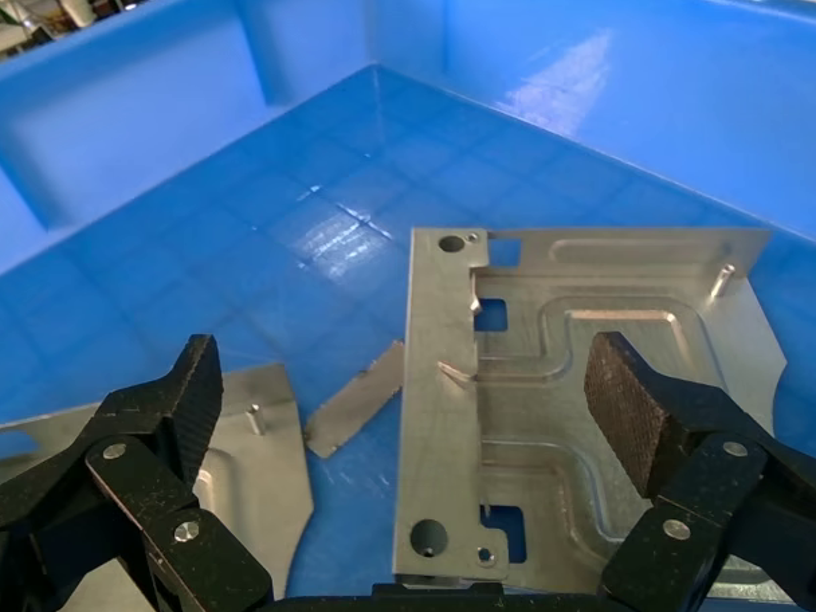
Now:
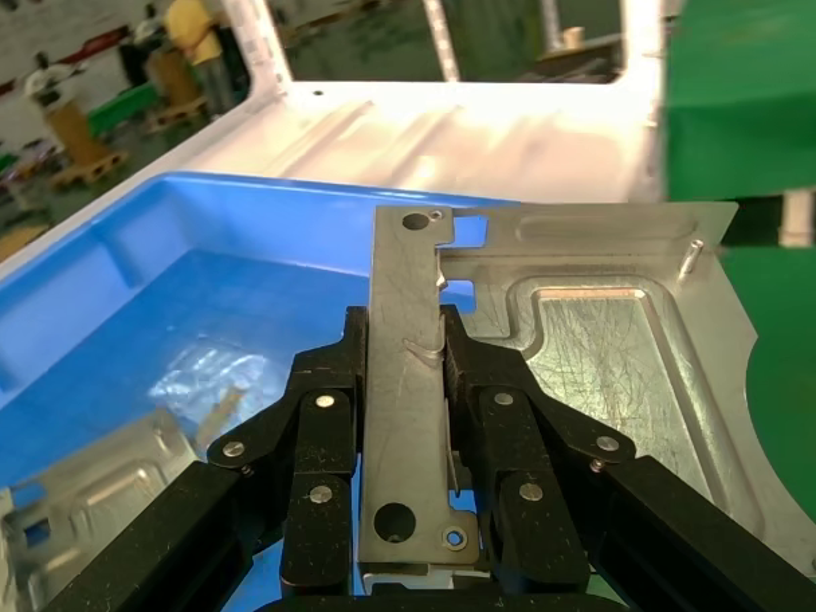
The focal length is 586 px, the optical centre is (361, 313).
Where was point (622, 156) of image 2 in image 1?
out of view
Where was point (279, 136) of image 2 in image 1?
out of view
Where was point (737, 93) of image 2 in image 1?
out of view
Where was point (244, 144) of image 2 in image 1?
out of view
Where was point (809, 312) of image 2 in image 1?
out of view
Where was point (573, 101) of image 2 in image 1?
out of view
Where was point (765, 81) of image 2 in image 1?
out of view
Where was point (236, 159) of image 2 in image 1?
out of view
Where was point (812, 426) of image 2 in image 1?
out of view
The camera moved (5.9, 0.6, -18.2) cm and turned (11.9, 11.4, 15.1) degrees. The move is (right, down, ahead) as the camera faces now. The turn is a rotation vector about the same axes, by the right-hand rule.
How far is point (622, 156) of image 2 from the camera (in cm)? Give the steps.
In image 1: out of view, so can't triangulate
Depth by eye ~ 49.2 cm
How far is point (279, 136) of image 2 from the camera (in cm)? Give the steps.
In image 1: out of view, so can't triangulate
Depth by eye ~ 69.3 cm
